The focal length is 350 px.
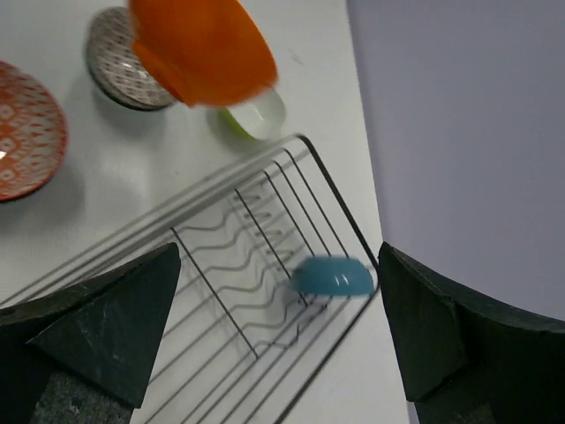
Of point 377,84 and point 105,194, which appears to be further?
point 377,84

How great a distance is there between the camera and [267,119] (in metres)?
0.562

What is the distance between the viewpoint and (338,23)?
2.522 feet

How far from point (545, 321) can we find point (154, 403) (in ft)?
1.393

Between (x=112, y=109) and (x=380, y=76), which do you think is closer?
(x=112, y=109)

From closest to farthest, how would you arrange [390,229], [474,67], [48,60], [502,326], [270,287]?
[502,326], [48,60], [270,287], [474,67], [390,229]

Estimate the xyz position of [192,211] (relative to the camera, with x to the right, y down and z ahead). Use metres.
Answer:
(-0.131, 0.002, 0.469)

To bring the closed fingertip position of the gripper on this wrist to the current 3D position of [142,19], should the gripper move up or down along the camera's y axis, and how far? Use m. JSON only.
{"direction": "up", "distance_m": 0.130}

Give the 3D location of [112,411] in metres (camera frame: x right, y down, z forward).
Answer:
(-0.050, 0.057, 0.097)

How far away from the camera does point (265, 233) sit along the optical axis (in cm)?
52.9

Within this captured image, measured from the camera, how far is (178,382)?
1.343 ft

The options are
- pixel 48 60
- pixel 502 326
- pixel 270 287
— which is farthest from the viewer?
pixel 270 287

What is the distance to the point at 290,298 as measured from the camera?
531mm

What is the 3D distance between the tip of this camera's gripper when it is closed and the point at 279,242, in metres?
0.395

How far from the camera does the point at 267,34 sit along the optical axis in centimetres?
62.9

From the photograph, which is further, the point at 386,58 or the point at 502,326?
the point at 386,58

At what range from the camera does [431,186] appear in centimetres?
64.0

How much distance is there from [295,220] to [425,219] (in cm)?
25.5

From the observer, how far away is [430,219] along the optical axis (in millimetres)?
640

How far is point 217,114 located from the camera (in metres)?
0.528

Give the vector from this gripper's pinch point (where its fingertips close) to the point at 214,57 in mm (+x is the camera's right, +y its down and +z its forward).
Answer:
(-39, -108, 55)

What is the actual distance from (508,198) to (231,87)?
495 millimetres

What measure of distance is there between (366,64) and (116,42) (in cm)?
53.8

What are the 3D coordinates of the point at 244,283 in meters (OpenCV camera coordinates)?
(-0.064, 0.104, 0.489)

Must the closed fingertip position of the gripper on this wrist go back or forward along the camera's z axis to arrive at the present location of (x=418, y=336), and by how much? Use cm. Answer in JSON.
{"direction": "back", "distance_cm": 4.7}

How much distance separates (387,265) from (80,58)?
463 millimetres

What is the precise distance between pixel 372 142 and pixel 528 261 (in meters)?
0.369
